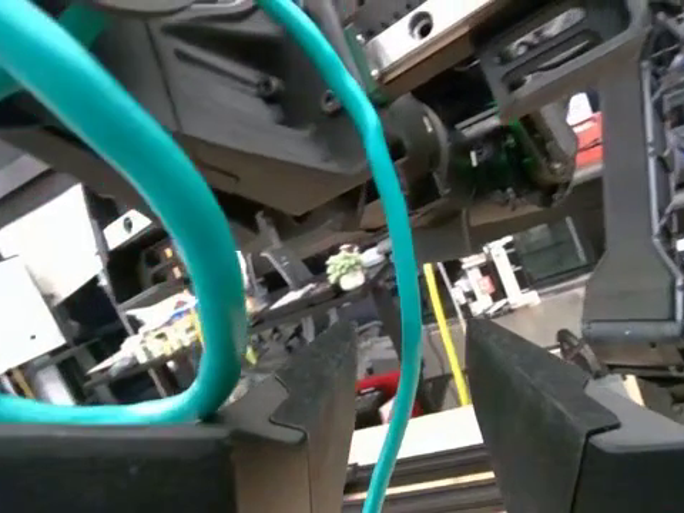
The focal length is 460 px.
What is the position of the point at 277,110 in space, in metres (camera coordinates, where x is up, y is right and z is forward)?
(0.036, -0.016, 0.113)

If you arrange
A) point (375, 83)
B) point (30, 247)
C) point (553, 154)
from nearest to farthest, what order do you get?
point (375, 83), point (553, 154), point (30, 247)

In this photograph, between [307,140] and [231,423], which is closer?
[231,423]

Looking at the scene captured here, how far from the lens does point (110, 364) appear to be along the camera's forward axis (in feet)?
7.356

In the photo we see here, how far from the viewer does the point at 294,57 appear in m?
0.112

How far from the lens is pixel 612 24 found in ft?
0.328

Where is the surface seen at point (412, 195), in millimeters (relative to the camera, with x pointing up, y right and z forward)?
(22, 26, 166)

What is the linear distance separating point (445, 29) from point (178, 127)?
65mm

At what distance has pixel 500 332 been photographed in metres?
0.092

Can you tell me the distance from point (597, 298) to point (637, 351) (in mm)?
47

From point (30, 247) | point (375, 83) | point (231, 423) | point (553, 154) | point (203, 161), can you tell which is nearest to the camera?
point (231, 423)

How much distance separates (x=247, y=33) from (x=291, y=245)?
0.209ft

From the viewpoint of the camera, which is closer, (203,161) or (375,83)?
(203,161)

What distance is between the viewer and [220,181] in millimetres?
99

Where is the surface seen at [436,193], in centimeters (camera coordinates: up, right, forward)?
(2.3, 3.5, 17.0)

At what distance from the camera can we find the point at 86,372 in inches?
169.34

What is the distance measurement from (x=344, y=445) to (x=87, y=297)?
15.266 ft

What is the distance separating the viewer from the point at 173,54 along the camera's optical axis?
0.295 ft

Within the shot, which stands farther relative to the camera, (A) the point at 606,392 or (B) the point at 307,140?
(B) the point at 307,140

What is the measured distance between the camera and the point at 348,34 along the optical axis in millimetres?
110

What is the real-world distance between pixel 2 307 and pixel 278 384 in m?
4.661

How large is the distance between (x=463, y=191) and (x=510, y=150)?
3.9 centimetres

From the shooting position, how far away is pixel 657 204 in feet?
1.088
